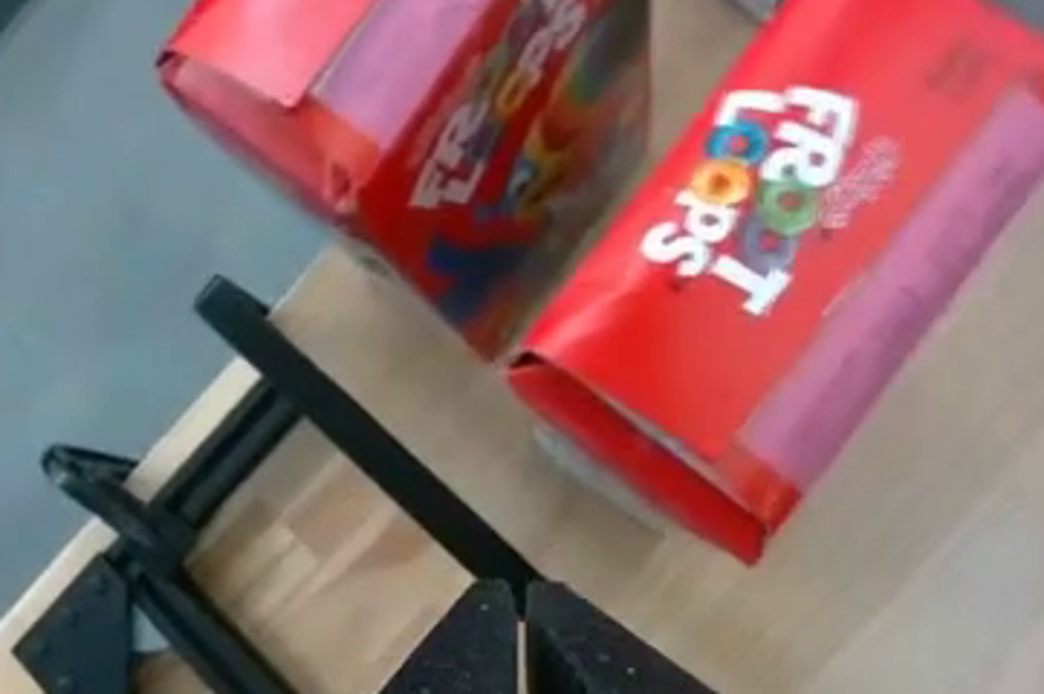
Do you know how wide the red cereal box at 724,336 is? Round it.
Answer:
4 centimeters
